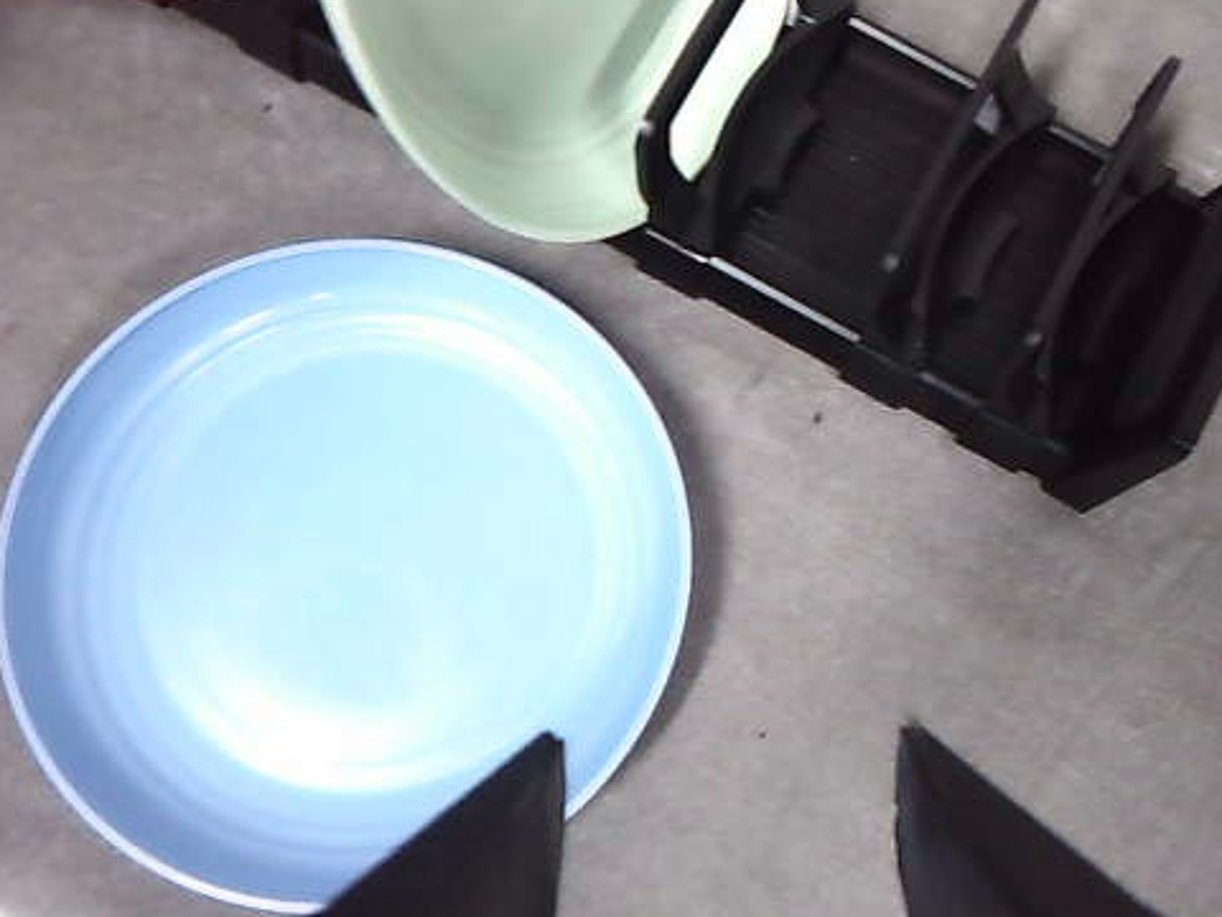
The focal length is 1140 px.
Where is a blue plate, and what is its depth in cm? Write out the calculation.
Pixel: (339, 559)
Edges: (5, 683), (670, 442)
Span in the image = sqrt((670 - 5)^2 + (683 - 442)^2) = 707 px
True span ≈ 20.3 cm
Depth = focal length * true span / span in the image = 1140 * 20.3 / 707 = 32.7 cm
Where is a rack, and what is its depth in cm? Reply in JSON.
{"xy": [989, 243], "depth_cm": 39.1}
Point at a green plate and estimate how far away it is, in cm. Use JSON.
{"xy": [533, 39], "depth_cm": 34.3}
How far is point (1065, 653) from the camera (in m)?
0.377
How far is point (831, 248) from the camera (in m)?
0.395
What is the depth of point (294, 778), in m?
0.346
